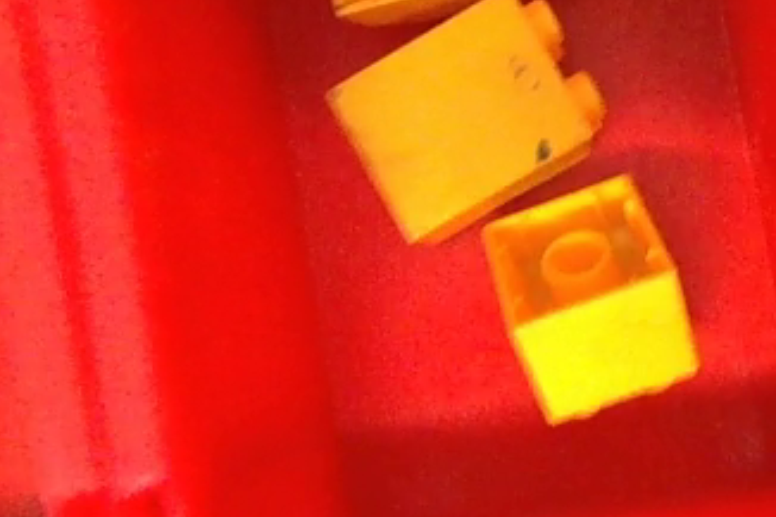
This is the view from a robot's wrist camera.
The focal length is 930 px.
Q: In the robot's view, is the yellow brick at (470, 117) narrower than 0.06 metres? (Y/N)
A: Y.
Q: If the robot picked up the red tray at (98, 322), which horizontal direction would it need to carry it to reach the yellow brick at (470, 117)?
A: Right.
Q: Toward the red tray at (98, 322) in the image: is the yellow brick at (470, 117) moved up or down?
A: Down.
